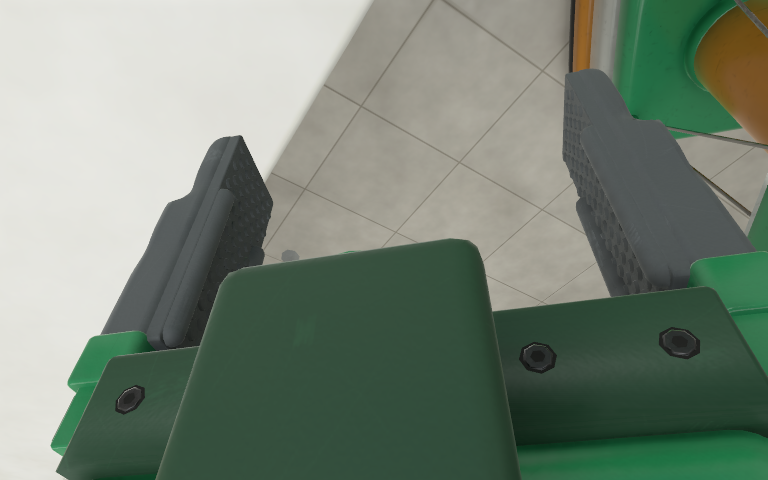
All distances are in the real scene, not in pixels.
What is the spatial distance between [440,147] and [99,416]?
1385 millimetres

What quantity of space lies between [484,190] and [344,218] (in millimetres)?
446

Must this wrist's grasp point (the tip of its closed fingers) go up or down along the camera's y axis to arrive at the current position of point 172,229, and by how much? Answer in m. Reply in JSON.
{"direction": "down", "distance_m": 0.027}

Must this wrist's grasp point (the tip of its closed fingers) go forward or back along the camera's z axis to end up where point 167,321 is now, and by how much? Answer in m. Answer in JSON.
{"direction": "back", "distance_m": 0.053}

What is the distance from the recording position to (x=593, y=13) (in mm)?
1006

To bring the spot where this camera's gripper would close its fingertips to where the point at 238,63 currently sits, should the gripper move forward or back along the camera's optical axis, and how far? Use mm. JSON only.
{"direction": "forward", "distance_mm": 207}

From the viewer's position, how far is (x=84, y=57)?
36.0cm

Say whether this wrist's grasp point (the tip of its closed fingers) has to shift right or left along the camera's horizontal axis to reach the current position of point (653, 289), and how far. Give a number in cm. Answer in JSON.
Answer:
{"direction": "right", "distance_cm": 4.4}

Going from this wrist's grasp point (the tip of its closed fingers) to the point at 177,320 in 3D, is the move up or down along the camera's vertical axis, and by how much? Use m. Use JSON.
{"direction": "down", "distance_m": 0.046}

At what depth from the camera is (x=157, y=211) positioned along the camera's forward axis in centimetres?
46.1

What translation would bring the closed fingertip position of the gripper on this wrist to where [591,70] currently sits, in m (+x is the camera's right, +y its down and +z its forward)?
(0.050, -0.016, -0.020)

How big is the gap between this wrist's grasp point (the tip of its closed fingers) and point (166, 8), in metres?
0.267

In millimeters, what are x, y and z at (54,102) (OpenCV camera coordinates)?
(-252, -105, 385)

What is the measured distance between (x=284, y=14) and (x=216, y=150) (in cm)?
22.9

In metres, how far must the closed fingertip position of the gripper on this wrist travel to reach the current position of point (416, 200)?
1.402

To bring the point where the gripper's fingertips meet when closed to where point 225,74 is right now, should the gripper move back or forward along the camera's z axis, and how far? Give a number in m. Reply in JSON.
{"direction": "forward", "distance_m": 0.213}

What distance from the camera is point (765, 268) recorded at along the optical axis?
0.260 feet

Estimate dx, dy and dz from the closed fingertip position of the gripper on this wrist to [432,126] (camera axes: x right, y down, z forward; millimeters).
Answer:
(126, -280, 1214)

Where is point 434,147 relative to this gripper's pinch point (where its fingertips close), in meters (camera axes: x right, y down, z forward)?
(0.136, -0.231, 1.261)

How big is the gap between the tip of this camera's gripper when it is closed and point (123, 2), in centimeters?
28.3
